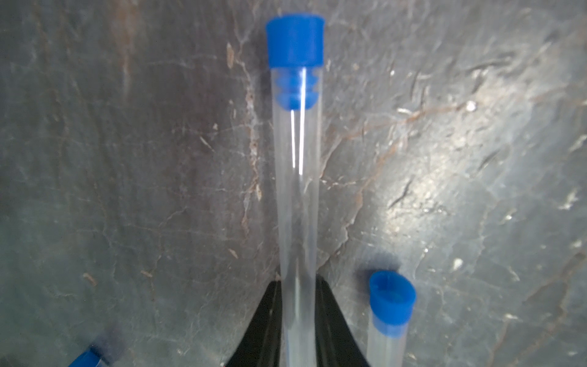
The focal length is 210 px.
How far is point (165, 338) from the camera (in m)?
0.12
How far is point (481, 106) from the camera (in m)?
0.06
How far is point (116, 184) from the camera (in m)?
0.09
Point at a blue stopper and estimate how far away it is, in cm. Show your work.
Pixel: (392, 289)
Edges: (370, 298), (415, 298)
Size in the image = 415 - 370 = 45 px
True size: about 1.7 cm
Depth = focal length * true size / size in the image = 210 * 1.7 / 45 = 7.9 cm
